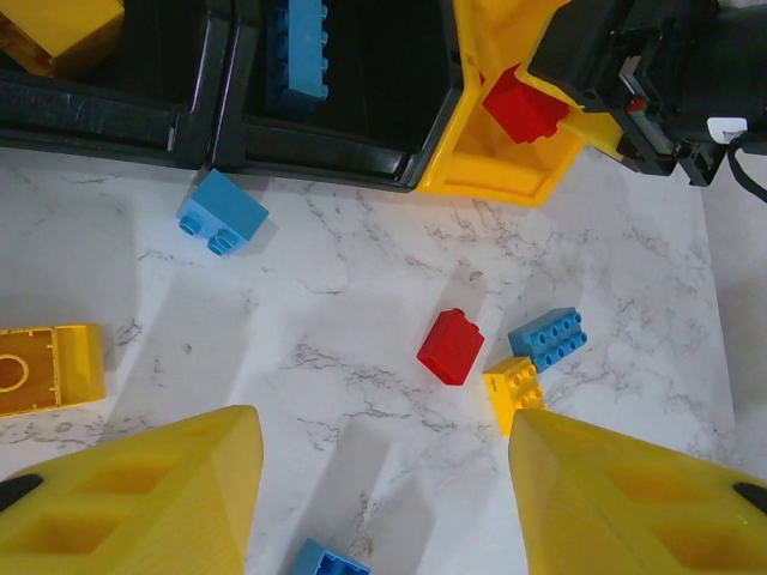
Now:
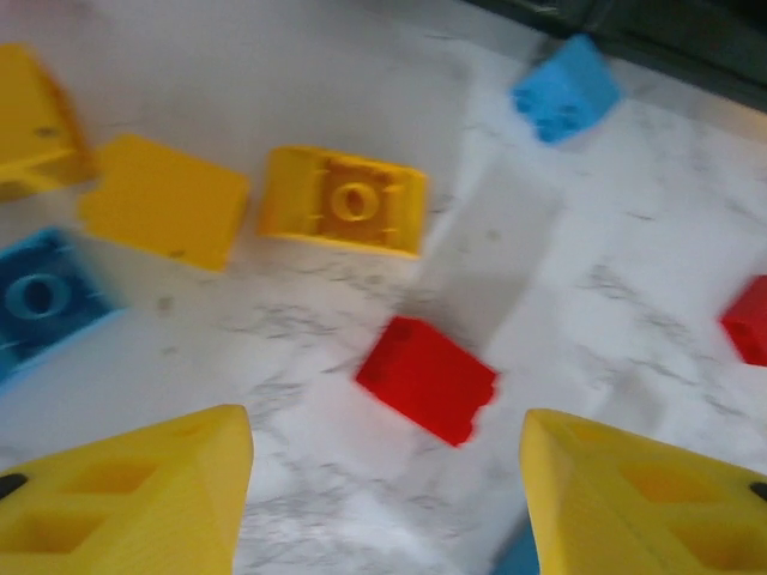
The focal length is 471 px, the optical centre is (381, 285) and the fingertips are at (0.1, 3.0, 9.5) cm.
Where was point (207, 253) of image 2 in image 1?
out of view
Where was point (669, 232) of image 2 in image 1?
[359, 298]
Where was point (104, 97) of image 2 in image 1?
out of view
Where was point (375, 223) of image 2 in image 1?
[33, 387]
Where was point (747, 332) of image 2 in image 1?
[437, 362]
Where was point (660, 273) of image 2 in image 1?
[359, 334]
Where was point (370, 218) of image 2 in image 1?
[23, 385]
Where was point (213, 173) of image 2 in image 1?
out of view
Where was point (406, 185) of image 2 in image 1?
[63, 341]
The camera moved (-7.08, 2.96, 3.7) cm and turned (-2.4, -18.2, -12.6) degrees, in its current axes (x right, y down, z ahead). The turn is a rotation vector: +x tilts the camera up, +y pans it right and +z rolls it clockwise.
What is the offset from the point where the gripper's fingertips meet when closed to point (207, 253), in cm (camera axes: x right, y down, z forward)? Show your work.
In image 1: out of view, so can't triangulate
Depth by eye ≈ 14.1 cm
Right of the camera = (x - centre x) × depth / focal length = (207 - 381) × 14.1 / 471 = -5.2 cm
Down from the camera = (y - centre y) × depth / focal length = (253 - 285) × 14.1 / 471 = -1.0 cm
Offset = (right, down, depth) - fingertips = (-5.2, -1.0, 14.1) - (0.1, 3.0, 9.5) = (-5.3, -4.0, 4.6) cm
Between the fingers? no
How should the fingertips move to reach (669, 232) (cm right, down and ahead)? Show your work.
In image 1: (359, 298)
Lens distortion: small
Without the rotation = (359, 298) rotated by (2.4, 18.2, 12.6) degrees = (510, 290)
Parallax in x = 510 - 669 = -159 px
Pixels from centre = 510 - 381 = 129 px
Depth = (focal length × move right - pixels from centre × move ahead) / parallax = (471 × (-7.08) - 129 × 3.7) / (-159) = (-3334.68 - 477.3) / (-159) = -3811.98 / (-159) = 24.0 cm
Right of the camera = (x - centre x) × depth / focal length = (669 - 381) × 24.0 / 471 = 14.7 cm
Down from the camera = (y - centre y) × depth / focal length = (232 - 285) × 24.0 / 471 = -2.7 cm
Offset = (right, down, depth) - fingertips = (14.7, -2.7, 24.0) - (0.1, 3.0, 9.5) = (14.6, -5.7, 14.5) cm
Between the fingers? no
